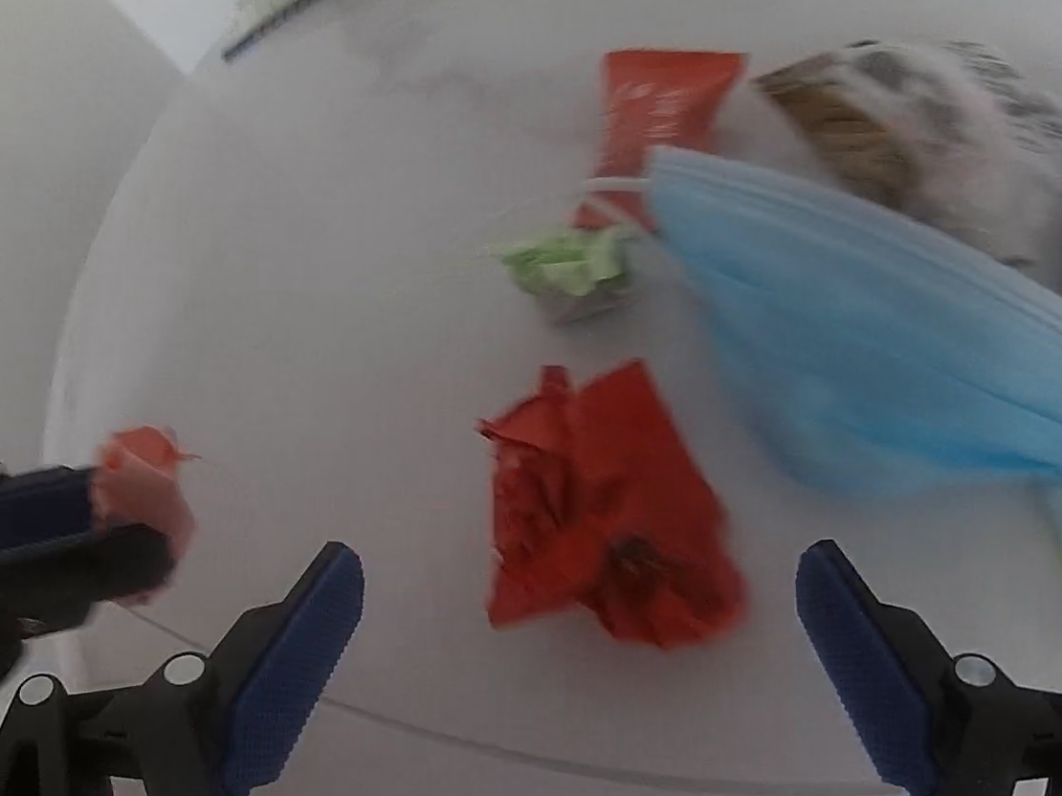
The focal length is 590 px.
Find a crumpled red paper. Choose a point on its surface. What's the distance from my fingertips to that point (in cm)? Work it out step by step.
Where the fingertips would meet: pixel (582, 553), depth ≈ 12.9 cm
Crumpled red paper: pixel (608, 517), depth ≈ 13.1 cm
Forward = object depth - fingertip depth = 13.1 - 12.9 = 0.2 cm
Right of the fingertips ≈ 0.6 cm
Down from the fingertips ≈ -0.8 cm
Straight-line distance = √(forward² + right² + down²) = √(0.2² + 0.6² + (-0.8)²) = 1.0 cm
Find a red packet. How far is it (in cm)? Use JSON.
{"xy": [656, 95], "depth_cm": 19.2}
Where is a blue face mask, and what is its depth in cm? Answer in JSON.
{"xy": [896, 354], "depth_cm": 11.2}
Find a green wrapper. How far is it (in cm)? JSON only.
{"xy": [571, 263], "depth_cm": 17.3}
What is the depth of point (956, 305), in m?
0.101
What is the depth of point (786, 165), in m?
0.192
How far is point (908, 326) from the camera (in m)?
0.108
